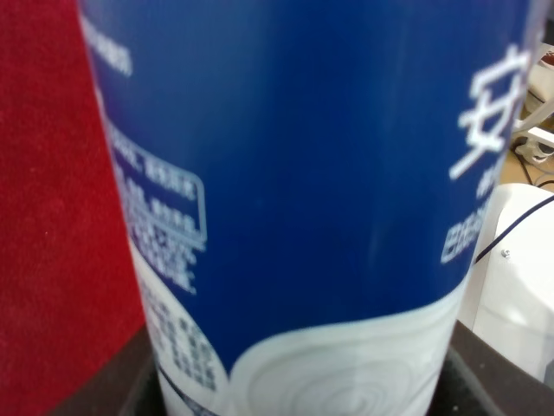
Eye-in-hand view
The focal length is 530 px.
> depth from camera for the surface at (396, 320)
I need it in centimeters. No need to be exact. Digits only.
7
> In this picture, how far from the camera is the surface at (196, 381)? I need it in centimeters. No need to be exact. Digits only.
7
> I'd like the distance from the camera to the surface at (259, 290). I need it in centimeters. No need to be exact. Digits only.
6
